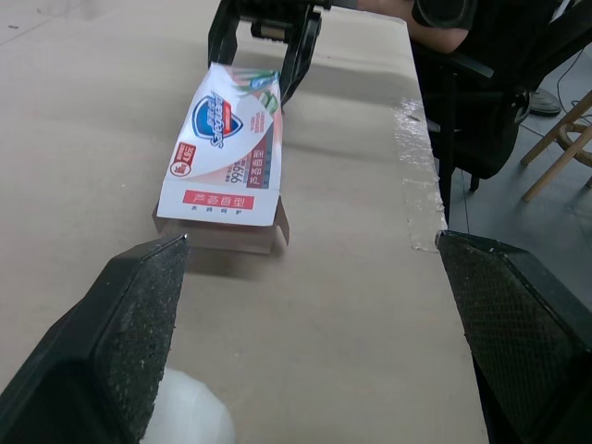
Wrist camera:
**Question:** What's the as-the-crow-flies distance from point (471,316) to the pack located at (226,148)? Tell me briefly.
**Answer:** The distance is about 6.1 in.

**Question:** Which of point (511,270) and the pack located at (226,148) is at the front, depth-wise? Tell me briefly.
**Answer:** Point (511,270) is closer.

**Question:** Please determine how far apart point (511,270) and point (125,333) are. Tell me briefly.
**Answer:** Roughly 2.9 in in a straight line.

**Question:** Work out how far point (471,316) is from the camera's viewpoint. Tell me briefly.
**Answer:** It's about 3.3 in away.

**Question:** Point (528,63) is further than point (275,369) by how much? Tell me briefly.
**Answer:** It's 28.4 in farther away.

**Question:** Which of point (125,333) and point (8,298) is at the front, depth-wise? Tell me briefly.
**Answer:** The closer one is point (125,333).

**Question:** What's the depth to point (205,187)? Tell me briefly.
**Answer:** It's roughly 7.0 in from the lens.

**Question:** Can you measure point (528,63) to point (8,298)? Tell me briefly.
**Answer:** My estimate is 42.6 in.

